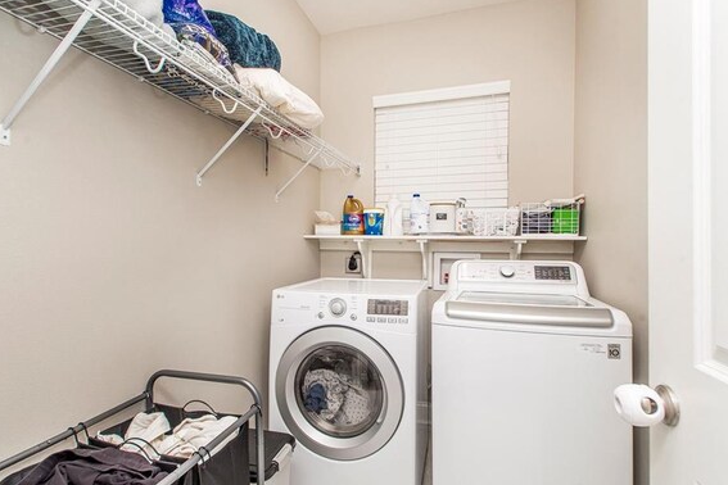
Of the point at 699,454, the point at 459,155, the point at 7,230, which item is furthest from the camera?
the point at 459,155

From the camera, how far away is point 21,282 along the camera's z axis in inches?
31.4

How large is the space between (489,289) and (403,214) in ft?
2.44

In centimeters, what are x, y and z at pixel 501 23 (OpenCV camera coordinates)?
(86, -137, 222)

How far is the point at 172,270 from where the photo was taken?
1.25 m

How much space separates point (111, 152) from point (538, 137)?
7.13 ft

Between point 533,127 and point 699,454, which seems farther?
point 533,127

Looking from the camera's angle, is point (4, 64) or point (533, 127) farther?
point (533, 127)

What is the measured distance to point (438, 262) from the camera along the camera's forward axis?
2.29m

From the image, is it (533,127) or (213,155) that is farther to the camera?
(533,127)

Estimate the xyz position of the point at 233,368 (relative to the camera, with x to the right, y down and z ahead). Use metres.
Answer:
(-0.60, 0.58, 1.58)

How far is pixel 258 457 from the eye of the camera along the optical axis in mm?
1043

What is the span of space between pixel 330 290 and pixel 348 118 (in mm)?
1385

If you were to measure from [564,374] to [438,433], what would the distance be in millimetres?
521

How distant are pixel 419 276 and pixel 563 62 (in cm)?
155

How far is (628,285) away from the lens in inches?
53.6

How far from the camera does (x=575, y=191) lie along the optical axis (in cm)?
208

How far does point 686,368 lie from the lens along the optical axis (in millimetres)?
522

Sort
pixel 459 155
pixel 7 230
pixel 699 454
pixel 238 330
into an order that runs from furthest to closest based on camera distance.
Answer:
pixel 459 155
pixel 238 330
pixel 7 230
pixel 699 454

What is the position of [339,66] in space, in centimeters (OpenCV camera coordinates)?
(-18, -126, 252)

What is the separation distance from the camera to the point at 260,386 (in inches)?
71.7

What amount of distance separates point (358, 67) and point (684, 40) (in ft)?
7.29

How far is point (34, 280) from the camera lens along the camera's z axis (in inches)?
32.4
